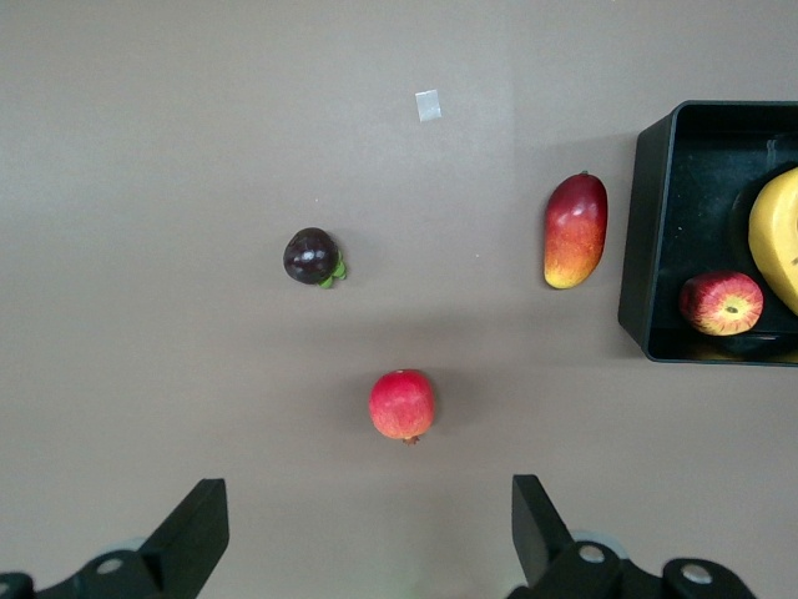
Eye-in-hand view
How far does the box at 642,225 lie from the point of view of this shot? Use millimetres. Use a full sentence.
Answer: The camera is separated from the box at 642,225 by 488mm.
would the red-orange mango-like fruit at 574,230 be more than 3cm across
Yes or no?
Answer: yes
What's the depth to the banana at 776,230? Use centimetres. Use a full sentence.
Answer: The range from the camera to the banana at 776,230 is 49.3cm.
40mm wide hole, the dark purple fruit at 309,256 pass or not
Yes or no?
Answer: no
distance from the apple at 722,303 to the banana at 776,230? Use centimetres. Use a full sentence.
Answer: Between the apple at 722,303 and the banana at 776,230, the distance is 9.7cm.
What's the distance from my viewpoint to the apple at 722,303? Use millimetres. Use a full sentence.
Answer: From the viewpoint of this photo, the apple at 722,303 is 486mm away.
